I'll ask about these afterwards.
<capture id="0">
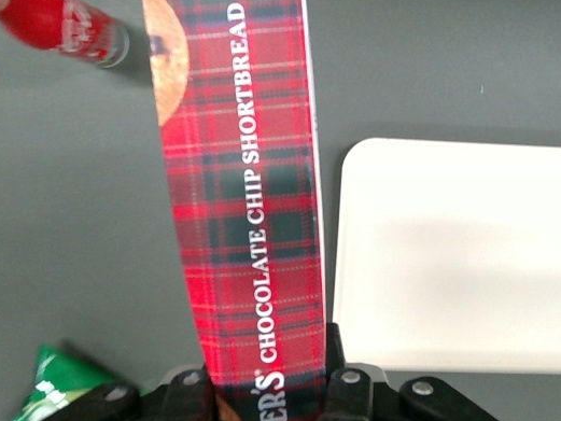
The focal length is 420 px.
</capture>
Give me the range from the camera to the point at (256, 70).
99 mm.
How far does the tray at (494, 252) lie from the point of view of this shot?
481 mm.
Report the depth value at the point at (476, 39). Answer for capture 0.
432 mm.
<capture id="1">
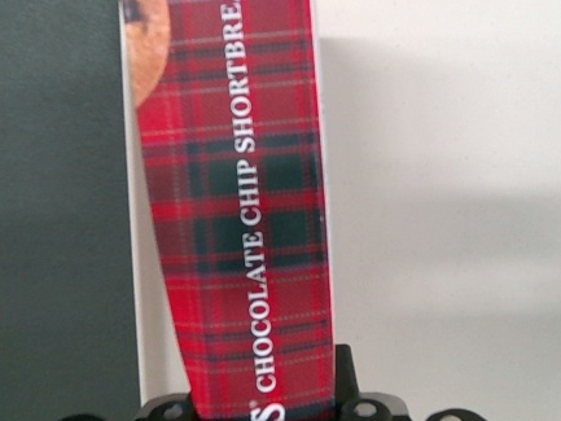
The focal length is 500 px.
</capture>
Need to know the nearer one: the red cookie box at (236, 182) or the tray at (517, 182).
The red cookie box.
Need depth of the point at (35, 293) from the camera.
244 mm.
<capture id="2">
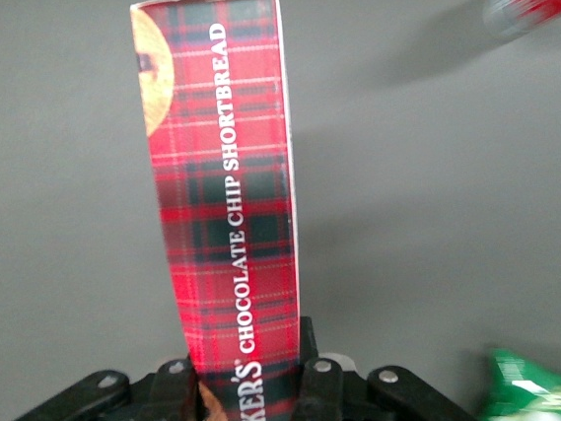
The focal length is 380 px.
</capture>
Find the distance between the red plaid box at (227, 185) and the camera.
104 mm.
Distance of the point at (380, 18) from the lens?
331 mm.
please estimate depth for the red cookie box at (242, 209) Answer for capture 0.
106 mm.
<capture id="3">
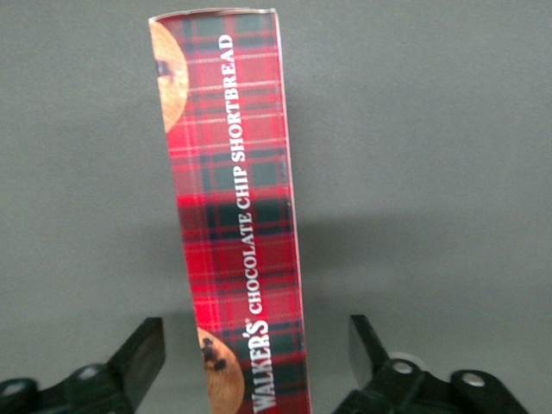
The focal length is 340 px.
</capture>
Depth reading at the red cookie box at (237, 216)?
118 mm.
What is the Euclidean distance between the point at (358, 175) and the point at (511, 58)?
109 mm.
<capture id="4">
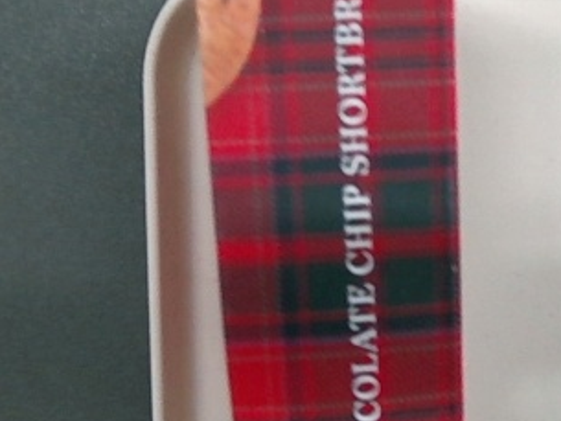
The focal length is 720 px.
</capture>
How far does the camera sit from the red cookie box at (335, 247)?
110 mm.
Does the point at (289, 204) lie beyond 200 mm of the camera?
No.
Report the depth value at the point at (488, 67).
191 mm.
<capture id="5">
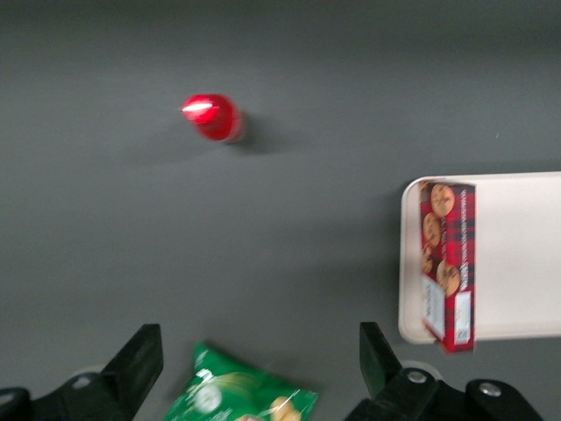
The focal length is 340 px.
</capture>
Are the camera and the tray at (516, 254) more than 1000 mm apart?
No.
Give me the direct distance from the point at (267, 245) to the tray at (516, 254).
387 mm.
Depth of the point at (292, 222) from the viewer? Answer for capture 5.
506 mm.
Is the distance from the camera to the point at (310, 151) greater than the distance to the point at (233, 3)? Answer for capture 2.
Yes.
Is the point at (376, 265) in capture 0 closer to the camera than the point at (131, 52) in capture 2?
No.
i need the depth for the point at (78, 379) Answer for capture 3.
102 mm.
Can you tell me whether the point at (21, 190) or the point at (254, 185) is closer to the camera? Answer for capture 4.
The point at (254, 185).
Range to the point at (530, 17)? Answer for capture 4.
189 mm.
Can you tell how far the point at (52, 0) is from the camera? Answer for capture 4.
201 mm.
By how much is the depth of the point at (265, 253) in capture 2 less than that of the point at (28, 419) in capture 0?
367 mm.
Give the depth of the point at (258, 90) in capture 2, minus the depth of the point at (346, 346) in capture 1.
-53 mm.
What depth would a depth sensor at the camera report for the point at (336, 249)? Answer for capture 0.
485 mm.
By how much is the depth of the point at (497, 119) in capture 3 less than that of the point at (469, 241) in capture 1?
36 mm.
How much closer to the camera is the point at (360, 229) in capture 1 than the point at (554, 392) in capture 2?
138 mm.
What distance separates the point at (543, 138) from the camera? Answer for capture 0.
452 mm.
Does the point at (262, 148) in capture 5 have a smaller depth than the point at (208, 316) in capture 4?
No.
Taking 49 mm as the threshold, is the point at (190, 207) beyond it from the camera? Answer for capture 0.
Yes.
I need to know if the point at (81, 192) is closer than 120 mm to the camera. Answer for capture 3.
No.
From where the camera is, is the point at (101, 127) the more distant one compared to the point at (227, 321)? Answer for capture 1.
Yes.
